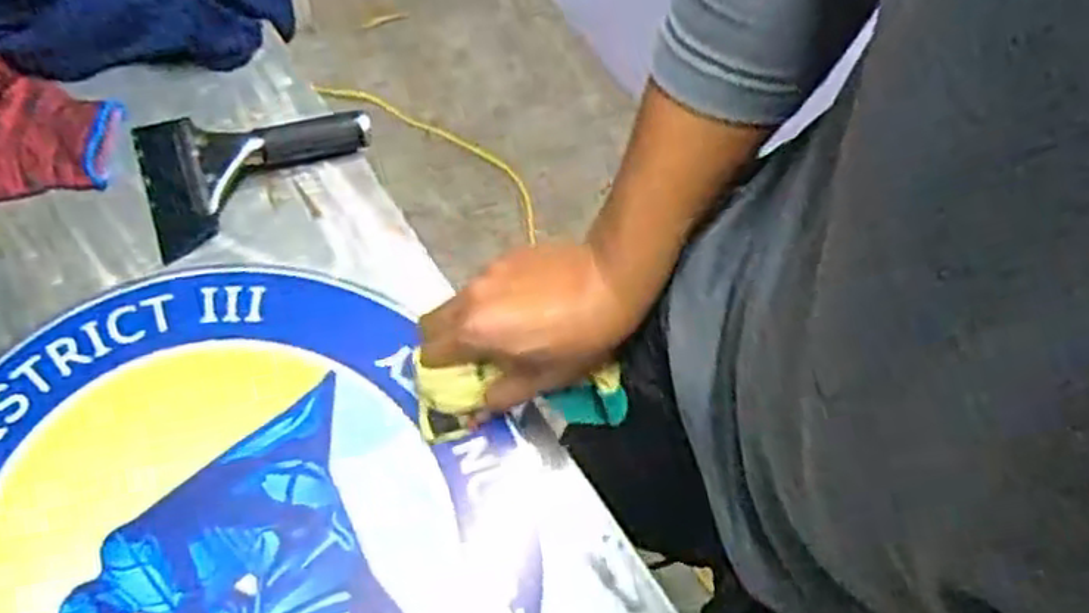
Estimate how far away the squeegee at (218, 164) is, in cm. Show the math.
Edge pixels: (146, 196), (369, 141)
Real span ≈ 17.8 cm
Span in pixels = √((369 - 146)² + (196 - 141)²) = 230 px
Focal length ≈ 930 px
Depth = focal length · real span / span in pixels = 930 · 17.8 / 230 = 72.0 cm
